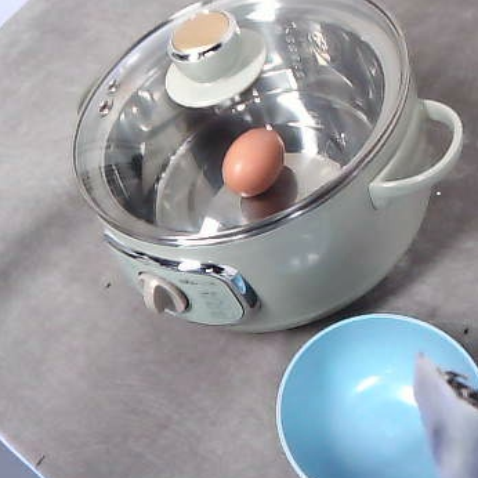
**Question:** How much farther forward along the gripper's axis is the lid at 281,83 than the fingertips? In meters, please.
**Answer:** 0.41 meters along the approach axis.

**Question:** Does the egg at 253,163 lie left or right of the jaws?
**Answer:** The answer is right.

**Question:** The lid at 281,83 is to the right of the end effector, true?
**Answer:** yes

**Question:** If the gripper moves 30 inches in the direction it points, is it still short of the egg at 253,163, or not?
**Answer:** no

